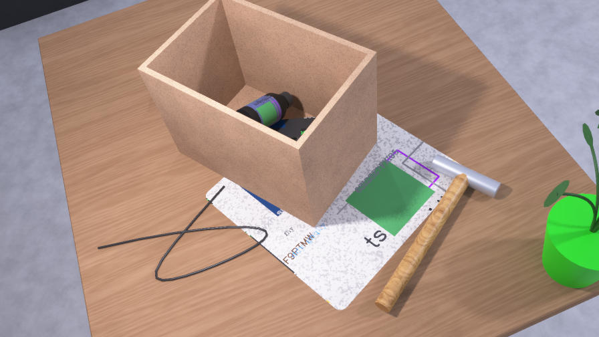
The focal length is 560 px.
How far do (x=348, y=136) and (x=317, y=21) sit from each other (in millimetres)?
412

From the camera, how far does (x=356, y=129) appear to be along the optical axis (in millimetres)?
884

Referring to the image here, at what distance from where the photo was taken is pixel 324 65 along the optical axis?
2.951 feet

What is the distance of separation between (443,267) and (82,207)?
622 millimetres

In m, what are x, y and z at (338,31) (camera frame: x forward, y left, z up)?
(1.162, -0.081, 0.282)

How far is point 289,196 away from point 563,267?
1.317ft

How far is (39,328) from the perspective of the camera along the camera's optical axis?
180.8 cm

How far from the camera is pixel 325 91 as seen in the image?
0.957m

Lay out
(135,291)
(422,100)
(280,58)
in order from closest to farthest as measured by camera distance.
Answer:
(135,291), (280,58), (422,100)

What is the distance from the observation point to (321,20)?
3.893 feet

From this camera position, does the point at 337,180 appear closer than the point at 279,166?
No

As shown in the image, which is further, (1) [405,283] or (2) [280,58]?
(2) [280,58]

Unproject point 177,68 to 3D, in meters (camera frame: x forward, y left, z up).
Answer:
(0.915, 0.199, 0.163)

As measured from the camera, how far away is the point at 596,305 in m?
1.648

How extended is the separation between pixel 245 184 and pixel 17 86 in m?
1.910

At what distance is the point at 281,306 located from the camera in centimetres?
84.9

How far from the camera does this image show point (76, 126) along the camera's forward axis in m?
1.101
